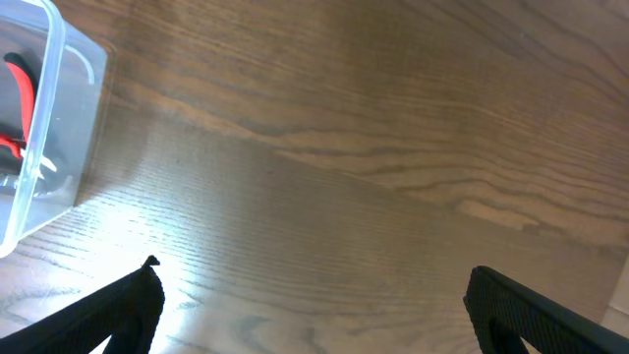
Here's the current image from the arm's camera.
fingertip-nearest of the container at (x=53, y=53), the pliers - The container.
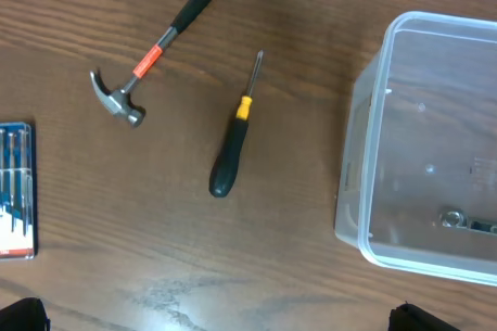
fingertip-nearest of the hammer, the screwdriver at (x=222, y=178) - The screwdriver.
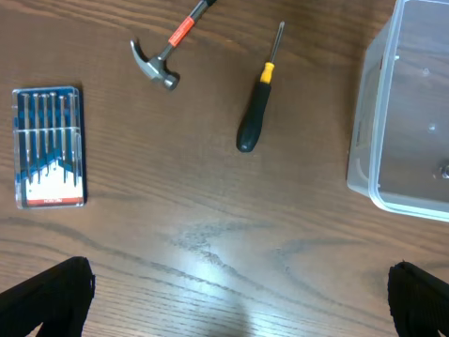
fingertip-nearest of the hammer, the screwdriver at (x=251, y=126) - The screwdriver.
